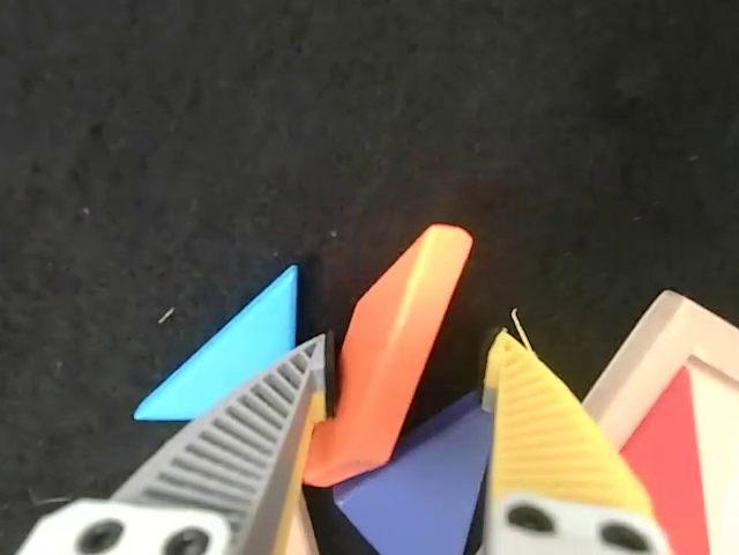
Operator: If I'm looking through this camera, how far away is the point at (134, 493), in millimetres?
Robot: 79mm
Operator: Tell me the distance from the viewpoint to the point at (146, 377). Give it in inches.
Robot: 4.6in
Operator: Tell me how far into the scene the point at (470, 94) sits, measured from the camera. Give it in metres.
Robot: 0.108m
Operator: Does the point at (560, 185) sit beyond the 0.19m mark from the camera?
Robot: No
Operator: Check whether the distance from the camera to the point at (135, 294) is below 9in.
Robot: Yes
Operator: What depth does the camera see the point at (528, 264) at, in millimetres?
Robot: 118mm
